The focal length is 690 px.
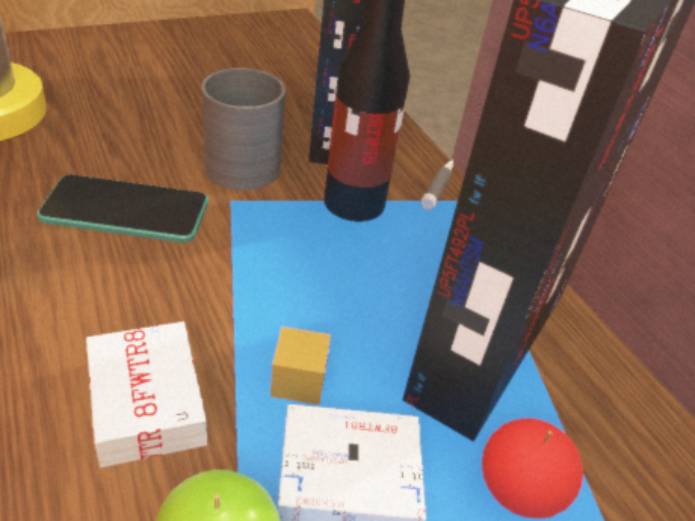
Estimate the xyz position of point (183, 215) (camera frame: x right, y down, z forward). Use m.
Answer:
(-0.148, -0.041, 0.612)

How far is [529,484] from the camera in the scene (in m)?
0.408

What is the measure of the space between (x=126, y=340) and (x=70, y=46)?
53.7 cm

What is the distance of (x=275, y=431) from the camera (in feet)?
1.524

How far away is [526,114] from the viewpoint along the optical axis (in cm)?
32.9

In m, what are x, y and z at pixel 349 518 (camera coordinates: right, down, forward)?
(0.001, 0.151, 0.403)

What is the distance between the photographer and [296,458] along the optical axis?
16.48 inches

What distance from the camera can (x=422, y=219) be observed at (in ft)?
2.163

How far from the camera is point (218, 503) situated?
1.140 feet

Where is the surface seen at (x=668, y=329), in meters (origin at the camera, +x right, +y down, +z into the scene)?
(0.444, 0.096, 0.979)

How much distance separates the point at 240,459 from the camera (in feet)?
1.460

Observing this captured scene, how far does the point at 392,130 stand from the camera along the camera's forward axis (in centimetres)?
58.9

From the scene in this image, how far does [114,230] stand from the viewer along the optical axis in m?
0.591
